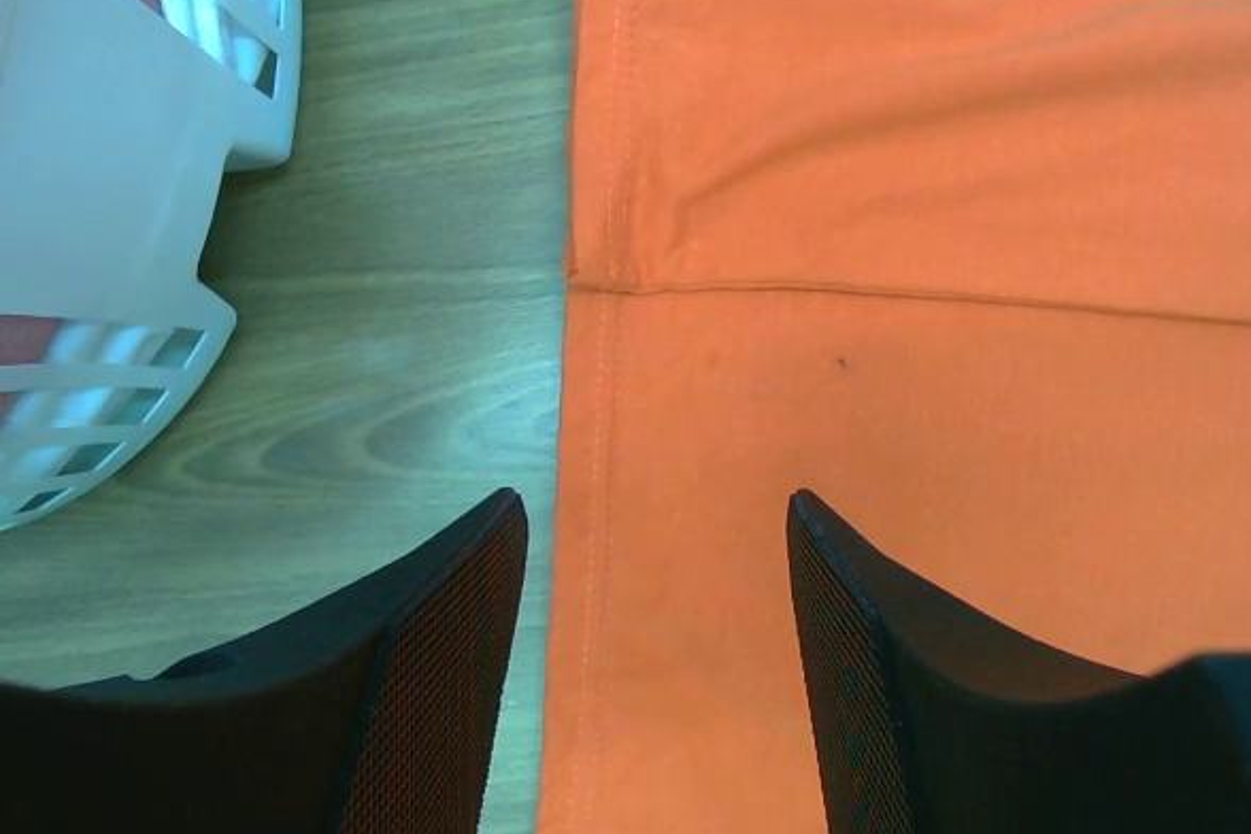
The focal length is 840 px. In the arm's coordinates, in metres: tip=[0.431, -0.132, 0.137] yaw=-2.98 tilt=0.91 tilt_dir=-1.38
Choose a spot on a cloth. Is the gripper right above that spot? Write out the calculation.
Cloth: pixel (986, 264)
Going straight down, the gripper lands at: (680, 476)
Offset right in the picture ≈ 0.096 m
Offset up in the picture ≈ 0.065 m
Picture right, in the arm's axes = (cos(yaw), sin(yaw)) = (cos(-2.98), sin(-2.98)) = (-0.987, -0.161)
Picture up, in the arm's axes = (-sin(yaw), cos(yaw)) = (0.161, -0.987)
Move = offset right · picture right + offset up · picture up = 0.096 · (-0.987, -0.161) + 0.065 · (0.161, -0.987) = (-0.084, -0.080) m
Target = tip + move = (0.431, -0.132) + (-0.084, -0.080) = (0.347, -0.212) m
Distance to move = √((-0.084)² + (-0.080)²) = 0.116 m
Lined up (within 0.02 m)? 0.116 ≥ 0.02, so no
